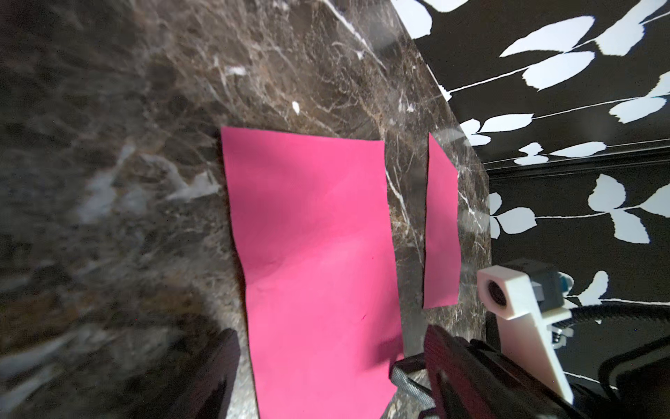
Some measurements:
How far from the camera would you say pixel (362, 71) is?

roughly 198 millimeters

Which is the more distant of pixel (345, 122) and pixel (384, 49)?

pixel (384, 49)

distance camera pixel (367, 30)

roughly 208 millimeters

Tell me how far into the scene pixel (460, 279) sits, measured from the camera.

roughly 406 millimeters

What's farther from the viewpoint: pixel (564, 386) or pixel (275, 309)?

pixel (564, 386)

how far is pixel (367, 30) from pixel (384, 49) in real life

roughly 31 millimeters

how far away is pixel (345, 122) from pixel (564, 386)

roughly 219 millimeters

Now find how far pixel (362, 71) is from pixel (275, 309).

roughly 182 millimeters

